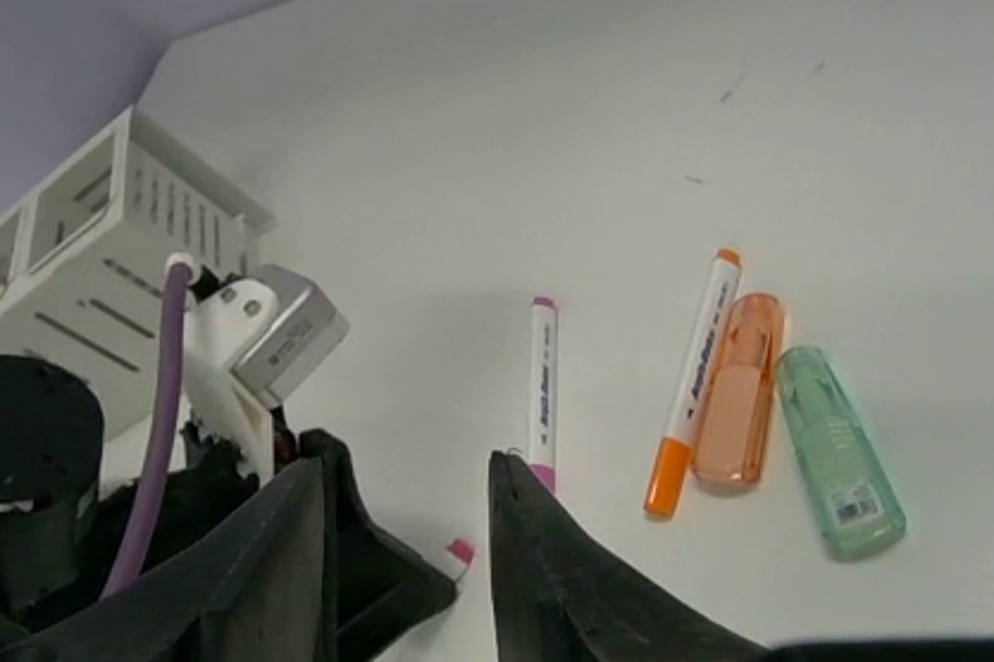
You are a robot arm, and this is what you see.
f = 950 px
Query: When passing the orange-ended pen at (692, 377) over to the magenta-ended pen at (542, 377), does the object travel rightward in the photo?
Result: No.
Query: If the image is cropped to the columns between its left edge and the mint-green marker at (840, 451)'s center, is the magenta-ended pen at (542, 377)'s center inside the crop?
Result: Yes.
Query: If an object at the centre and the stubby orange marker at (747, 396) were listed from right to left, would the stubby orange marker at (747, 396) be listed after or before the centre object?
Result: Before.
